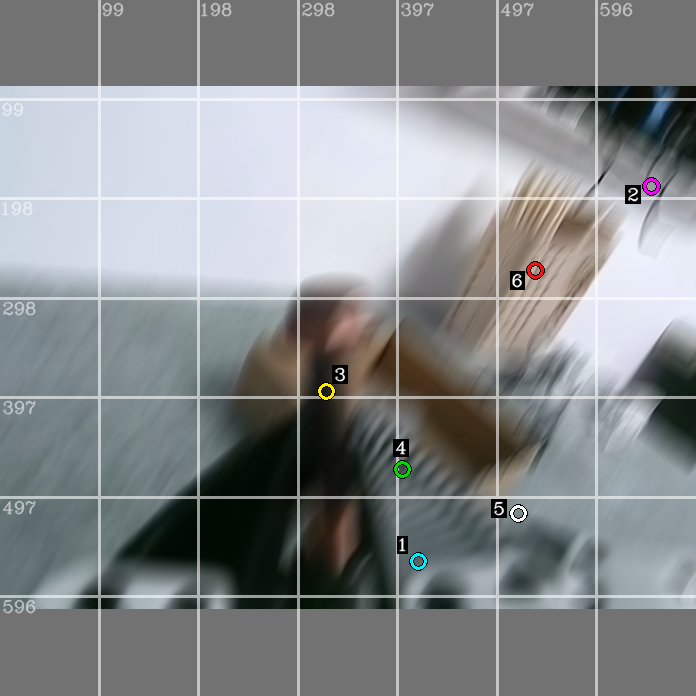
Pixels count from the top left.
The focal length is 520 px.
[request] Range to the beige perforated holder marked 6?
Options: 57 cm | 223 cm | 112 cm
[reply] 57 cm
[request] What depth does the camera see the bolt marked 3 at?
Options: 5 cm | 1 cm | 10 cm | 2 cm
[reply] 10 cm
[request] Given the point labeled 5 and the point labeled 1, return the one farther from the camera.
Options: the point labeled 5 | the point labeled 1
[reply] the point labeled 5
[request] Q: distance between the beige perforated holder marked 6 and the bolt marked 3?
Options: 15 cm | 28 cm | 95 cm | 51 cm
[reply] 51 cm
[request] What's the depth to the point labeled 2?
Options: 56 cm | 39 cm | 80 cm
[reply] 80 cm
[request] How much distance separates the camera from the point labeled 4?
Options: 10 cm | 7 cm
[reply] 10 cm
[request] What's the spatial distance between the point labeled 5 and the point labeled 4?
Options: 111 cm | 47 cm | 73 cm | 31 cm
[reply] 31 cm
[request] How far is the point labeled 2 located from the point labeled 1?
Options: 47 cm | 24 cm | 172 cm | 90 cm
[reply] 90 cm
